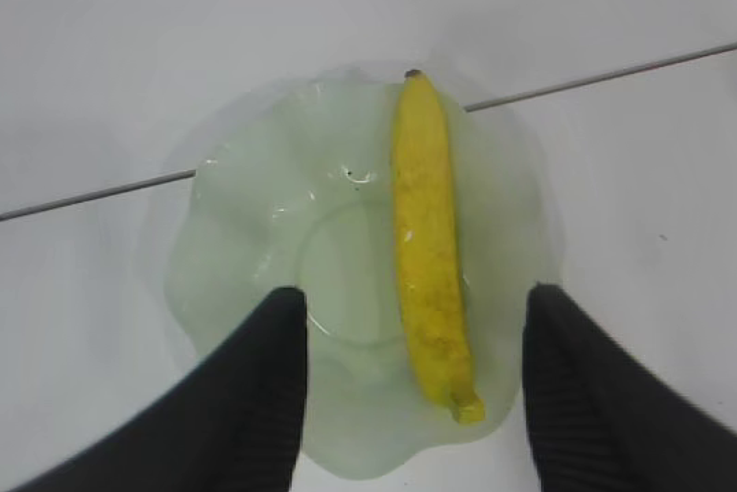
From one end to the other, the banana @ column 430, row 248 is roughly 192 millimetres.
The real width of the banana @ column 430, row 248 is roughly 37 millimetres.
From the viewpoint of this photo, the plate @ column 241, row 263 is 404 millimetres away.
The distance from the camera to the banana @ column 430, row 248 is 392 millimetres.
